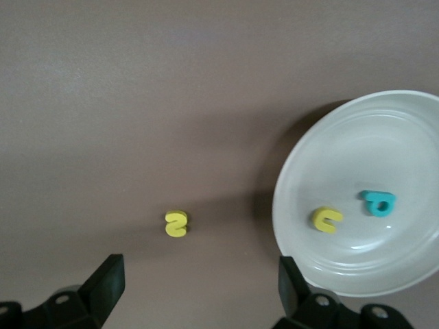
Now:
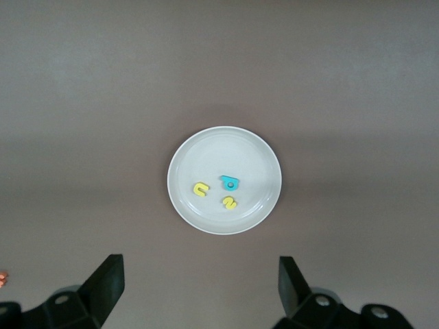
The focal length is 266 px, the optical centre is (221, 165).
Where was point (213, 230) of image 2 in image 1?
[355, 292]
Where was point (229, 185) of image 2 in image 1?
[379, 207]
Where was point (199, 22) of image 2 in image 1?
out of view
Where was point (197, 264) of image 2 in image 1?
out of view
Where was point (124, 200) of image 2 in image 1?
[184, 256]
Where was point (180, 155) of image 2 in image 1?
[293, 161]
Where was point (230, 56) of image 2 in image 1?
out of view
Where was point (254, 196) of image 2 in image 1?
[423, 220]
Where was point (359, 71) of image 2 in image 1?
out of view
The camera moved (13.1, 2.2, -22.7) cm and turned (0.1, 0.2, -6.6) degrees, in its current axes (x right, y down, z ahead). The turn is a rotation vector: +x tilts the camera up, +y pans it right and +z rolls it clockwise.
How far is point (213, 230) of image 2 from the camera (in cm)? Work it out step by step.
Same point in image 1: (355, 292)
Lens distortion: small
With the camera's turn undone = (355, 292) rotated by (-0.1, -0.2, 6.6) degrees = (338, 307)
Parallax in x = 338 − 213 = 125 px
Pixels from centre = 338 − 221 = 117 px
Depth = (focal length × move right − pixels from centre × move ahead) ÷ parallax = (266 × 13.1 − 117 × (-22.7)) ÷ 125 = (3484.6 − (-2655.9)) ÷ 125 = 6140.5 ÷ 125 = 49.1 cm
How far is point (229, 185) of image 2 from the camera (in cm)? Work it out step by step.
Same point in image 1: (379, 207)
Lens distortion: small
With the camera's turn undone = (379, 207) rotated by (-0.1, -0.2, 6.6) degrees = (372, 225)
Parallax in x = 372 − 229 = 143 px
Pixels from centre = 372 − 221 = 151 px
Depth = (focal length × move right − pixels from centre × move ahead) ÷ parallax = (266 × 13.1 − 151 × (-22.7)) ÷ 143 = (3484.6 − (-3427.7)) ÷ 143 = 6912.3 ÷ 143 = 48.3 cm
